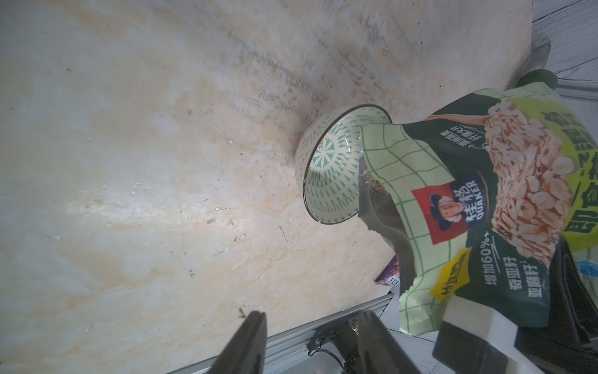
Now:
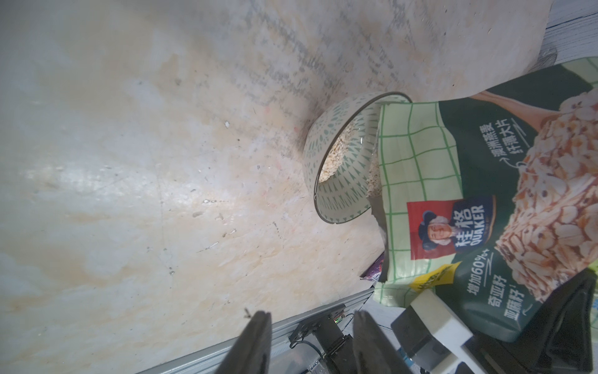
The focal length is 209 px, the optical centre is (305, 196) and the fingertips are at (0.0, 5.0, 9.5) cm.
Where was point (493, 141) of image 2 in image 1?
[456, 138]
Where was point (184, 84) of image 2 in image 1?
[194, 113]
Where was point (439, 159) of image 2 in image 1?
[420, 157]
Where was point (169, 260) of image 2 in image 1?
[189, 263]
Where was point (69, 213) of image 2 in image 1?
[111, 223]
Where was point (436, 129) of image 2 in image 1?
[407, 140]
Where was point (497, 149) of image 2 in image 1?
[462, 141]
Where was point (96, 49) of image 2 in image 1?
[129, 94]
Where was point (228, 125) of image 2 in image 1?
[231, 142]
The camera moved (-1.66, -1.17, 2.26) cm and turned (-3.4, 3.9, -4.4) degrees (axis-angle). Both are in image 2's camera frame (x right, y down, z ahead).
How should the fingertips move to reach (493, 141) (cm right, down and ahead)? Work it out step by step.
Match in image 1: (456, 138)
Lens distortion: small
Without the rotation = (456, 138) rotated by (3.4, -3.9, 4.4) degrees = (442, 138)
Disparity in x = 442 − 493 = -51 px
Pixels from centre = 442 − 305 = 137 px
Depth = (focal length × move right − pixels from centre × move ahead) ÷ disparity = (209 × (-1.66) − 137 × 2.26) ÷ (-51) = (-346.94 − 309.62) ÷ (-51) = -656.56 ÷ (-51) = 12.9 cm
Right of the camera ≈ 11.6 cm
Down from the camera ≈ -3.2 cm
Offset = (right, down, depth) − fingertips = (11.6, -3.2, 12.9) − (0.0, 5.0, 9.5) = (11.6, -8.2, 3.4) cm
If I closed now, would that point be between the fingertips? no
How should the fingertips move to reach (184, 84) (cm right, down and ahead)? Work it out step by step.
Match in image 1: (194, 113)
Lens distortion: small
Without the rotation = (194, 113) rotated by (3.4, -3.9, 4.4) degrees = (179, 85)
Disparity in x = 179 − 184 = -5 px, too small to triangulate
Estimated depth ≈ 12.6 cm
Right of the camera ≈ -7.3 cm
Down from the camera ≈ -6.4 cm
Offset = (right, down, depth) − fingertips = (-7.3, -6.4, 12.6) − (0.0, 5.0, 9.5) = (-7.3, -11.4, 3.1) cm
If I closed now, would that point be between the fingertips? no
